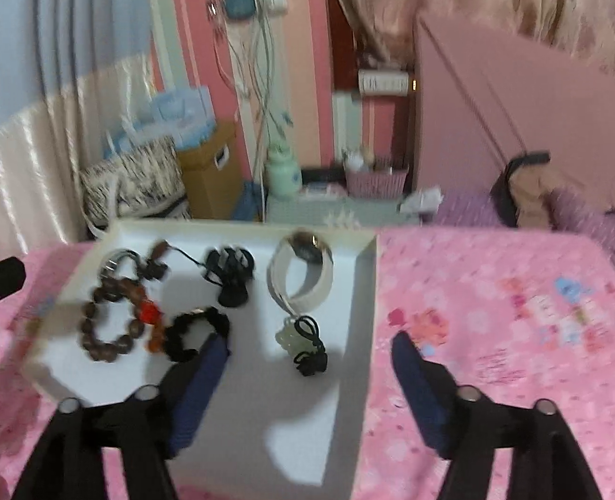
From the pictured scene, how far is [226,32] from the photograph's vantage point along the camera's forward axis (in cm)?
64.6

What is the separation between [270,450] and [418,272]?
0.208m

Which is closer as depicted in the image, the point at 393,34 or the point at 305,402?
the point at 305,402

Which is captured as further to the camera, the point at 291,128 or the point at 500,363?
the point at 291,128

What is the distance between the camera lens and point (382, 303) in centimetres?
25.5

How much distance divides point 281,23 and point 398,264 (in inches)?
29.56

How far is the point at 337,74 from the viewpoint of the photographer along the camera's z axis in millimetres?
733

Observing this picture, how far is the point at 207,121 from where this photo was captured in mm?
771

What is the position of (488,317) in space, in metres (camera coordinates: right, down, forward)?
(0.163, 0.060, 0.221)

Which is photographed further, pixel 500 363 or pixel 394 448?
pixel 500 363

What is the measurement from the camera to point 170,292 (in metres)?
0.279

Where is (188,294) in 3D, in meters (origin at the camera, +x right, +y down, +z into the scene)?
(-0.120, 0.044, 0.277)

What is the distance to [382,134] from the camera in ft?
2.831

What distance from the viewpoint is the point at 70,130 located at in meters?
0.417

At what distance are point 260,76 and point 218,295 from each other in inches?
28.98

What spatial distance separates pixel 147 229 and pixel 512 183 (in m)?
0.892

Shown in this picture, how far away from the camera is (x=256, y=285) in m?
0.280
